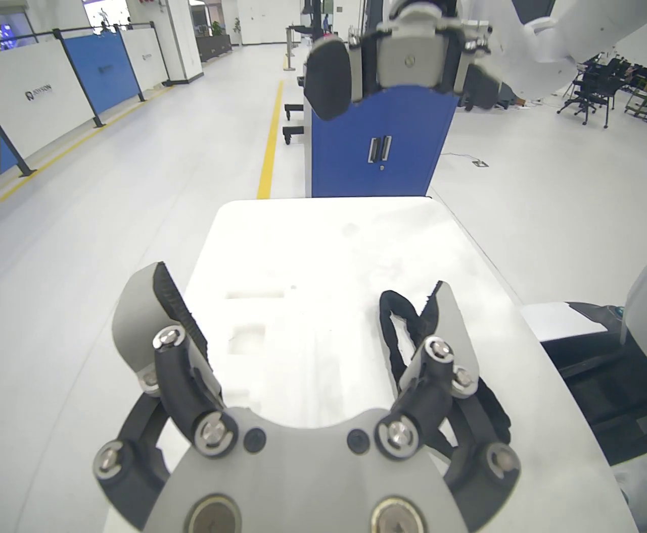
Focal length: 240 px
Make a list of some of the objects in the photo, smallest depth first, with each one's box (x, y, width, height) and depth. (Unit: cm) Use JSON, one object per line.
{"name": "blue metal cabinet", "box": [306, 86, 151, 111], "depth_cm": 101.0}
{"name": "blue partition panel", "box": [65, 33, 74, 81], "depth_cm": 301.4}
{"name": "white partition panel", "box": [122, 28, 46, 62], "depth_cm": 381.2}

